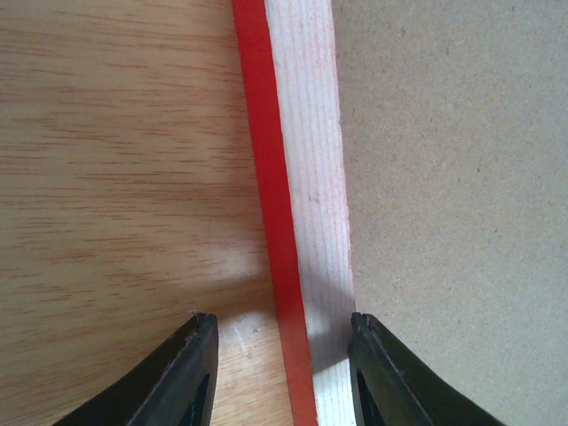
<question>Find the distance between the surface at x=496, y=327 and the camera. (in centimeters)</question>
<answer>approx. 14.7 centimeters</answer>
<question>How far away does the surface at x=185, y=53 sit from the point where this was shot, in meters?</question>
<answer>approx. 0.082 meters</answer>
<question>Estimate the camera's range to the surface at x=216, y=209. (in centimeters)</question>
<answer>approx. 9.3 centimeters</answer>
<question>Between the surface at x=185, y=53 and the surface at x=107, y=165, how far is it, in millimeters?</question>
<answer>approx. 32 millimeters</answer>
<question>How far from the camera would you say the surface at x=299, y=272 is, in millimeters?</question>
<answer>approx. 85 millimeters</answer>
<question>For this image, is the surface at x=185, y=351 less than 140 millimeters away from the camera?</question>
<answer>yes</answer>
